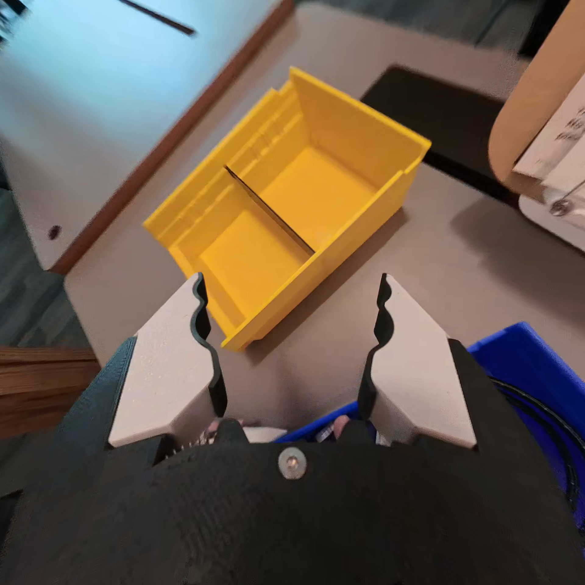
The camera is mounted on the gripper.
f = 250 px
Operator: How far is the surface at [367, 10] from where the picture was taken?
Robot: Approximately 1445 mm.
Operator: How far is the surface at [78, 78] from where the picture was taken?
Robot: Approximately 681 mm.
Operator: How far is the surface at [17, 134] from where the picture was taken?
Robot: Approximately 734 mm.
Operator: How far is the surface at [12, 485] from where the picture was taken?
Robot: Approximately 1479 mm.
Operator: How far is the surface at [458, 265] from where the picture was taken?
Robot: Approximately 288 mm.
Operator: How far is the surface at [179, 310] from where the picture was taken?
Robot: Approximately 97 mm.
